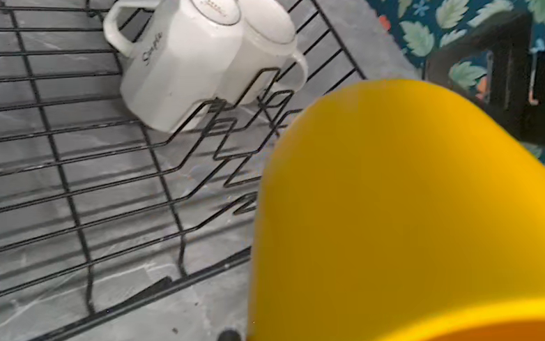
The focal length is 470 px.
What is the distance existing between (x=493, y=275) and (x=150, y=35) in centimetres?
34.6

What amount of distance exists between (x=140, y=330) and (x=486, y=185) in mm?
322

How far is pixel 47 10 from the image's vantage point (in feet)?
1.439

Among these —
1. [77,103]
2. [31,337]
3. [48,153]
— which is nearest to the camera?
[31,337]

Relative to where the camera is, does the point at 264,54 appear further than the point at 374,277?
Yes

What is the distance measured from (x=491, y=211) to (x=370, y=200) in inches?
0.79

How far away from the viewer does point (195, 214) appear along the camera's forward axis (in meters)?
0.427

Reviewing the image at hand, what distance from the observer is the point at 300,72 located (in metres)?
0.475

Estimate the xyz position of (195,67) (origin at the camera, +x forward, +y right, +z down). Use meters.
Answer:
(0.358, -0.061, -0.077)

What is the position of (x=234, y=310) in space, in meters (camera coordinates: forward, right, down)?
(0.404, -0.032, 0.103)

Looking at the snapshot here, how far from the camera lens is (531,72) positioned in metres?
0.253

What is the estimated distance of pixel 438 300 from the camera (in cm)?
6.4

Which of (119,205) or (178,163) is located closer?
(119,205)

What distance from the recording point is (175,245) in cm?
40.2

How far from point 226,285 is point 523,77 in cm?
27.3

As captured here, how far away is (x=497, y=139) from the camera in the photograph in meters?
0.100

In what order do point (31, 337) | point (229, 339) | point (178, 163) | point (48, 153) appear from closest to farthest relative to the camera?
point (229, 339)
point (31, 337)
point (48, 153)
point (178, 163)

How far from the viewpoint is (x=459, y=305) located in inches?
2.48

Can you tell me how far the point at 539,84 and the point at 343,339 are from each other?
0.792 ft

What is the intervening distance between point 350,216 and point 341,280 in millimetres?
13

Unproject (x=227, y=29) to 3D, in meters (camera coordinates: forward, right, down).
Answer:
(0.348, -0.035, -0.102)

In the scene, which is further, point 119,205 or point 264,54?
point 264,54

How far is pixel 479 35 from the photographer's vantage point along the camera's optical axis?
0.228m
